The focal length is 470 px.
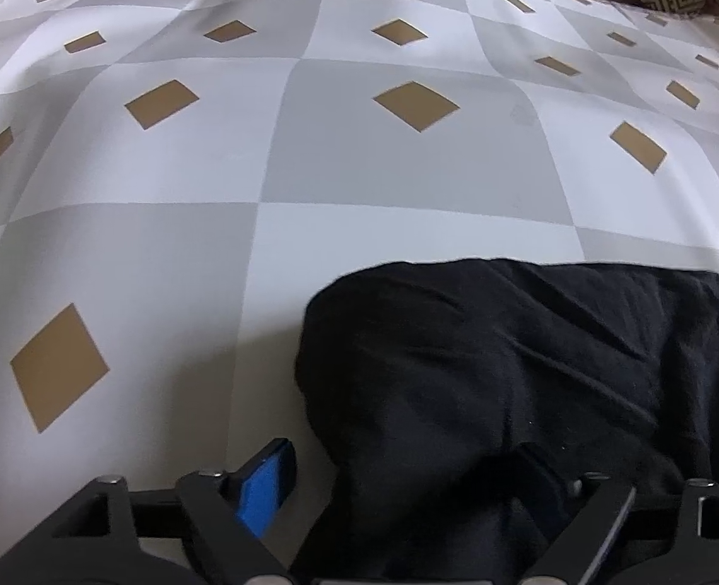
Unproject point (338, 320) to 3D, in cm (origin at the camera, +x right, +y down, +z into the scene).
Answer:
(-0.6, 0.8, 13.8)

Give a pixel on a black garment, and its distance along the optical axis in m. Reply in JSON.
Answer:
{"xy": [559, 394], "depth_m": 0.154}

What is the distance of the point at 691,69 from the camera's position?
504 millimetres

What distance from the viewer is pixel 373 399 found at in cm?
12.2

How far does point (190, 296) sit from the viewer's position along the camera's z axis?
199 millimetres

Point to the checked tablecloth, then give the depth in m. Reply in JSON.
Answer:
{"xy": [401, 166], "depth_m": 0.253}

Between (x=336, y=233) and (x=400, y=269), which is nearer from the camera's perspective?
(x=400, y=269)

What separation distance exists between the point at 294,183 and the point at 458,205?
8.7 cm

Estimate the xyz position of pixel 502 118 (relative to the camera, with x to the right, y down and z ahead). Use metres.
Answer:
(0.092, -0.118, 0.288)

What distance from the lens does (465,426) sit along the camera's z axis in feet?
0.417

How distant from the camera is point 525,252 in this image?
22.8 cm

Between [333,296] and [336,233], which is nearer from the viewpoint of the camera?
[333,296]

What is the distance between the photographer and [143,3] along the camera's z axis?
464mm

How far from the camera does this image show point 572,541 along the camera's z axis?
6.4 cm

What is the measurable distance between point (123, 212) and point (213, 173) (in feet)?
0.174

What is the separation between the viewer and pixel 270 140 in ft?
0.848

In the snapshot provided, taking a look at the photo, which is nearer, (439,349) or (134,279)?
(439,349)

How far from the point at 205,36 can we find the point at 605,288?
1.422ft

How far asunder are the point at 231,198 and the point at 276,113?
0.075 meters
